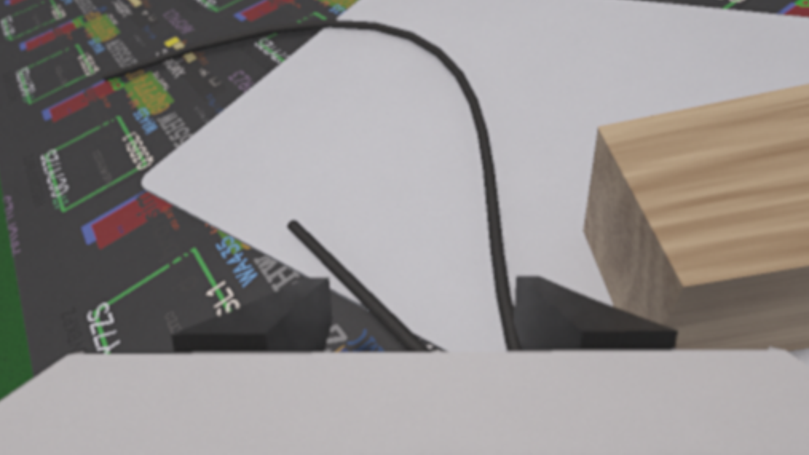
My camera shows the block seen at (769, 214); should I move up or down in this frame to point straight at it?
The answer is up.

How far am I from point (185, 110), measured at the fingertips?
Around 23.0 cm to point (185, 110).

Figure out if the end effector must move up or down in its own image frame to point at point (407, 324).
I'd say down.

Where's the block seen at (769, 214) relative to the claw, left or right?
For the block seen at (769, 214), it's right.

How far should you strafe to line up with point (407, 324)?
From here, 0.5 cm left.

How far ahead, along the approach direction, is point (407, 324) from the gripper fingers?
2.3 cm forward.

